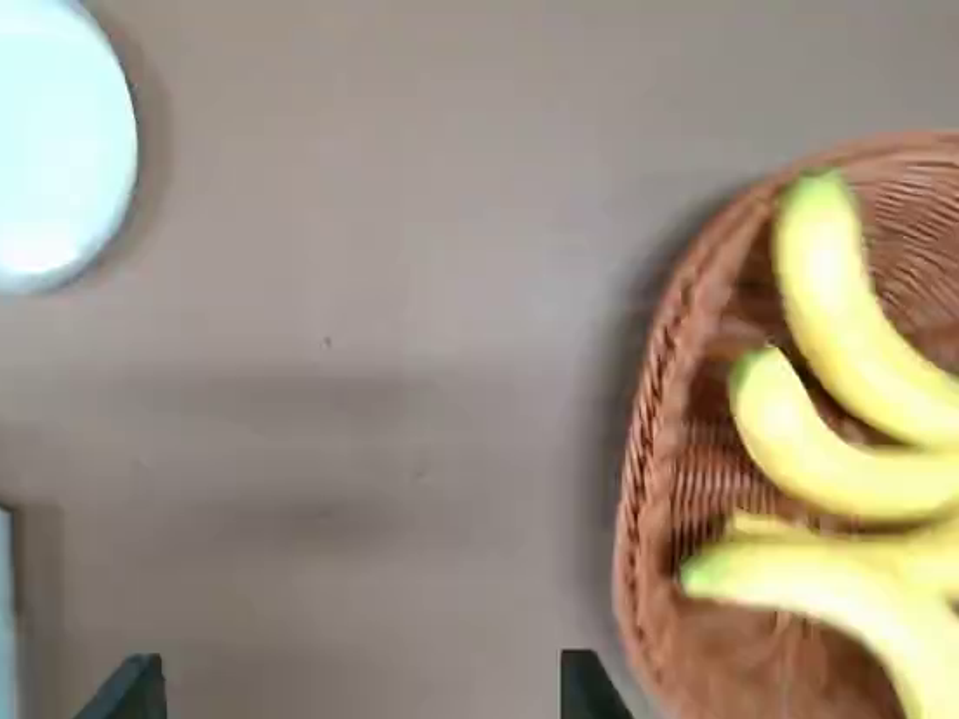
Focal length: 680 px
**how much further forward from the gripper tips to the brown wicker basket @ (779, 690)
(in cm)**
23.2 centimetres

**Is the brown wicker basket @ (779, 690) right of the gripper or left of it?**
right

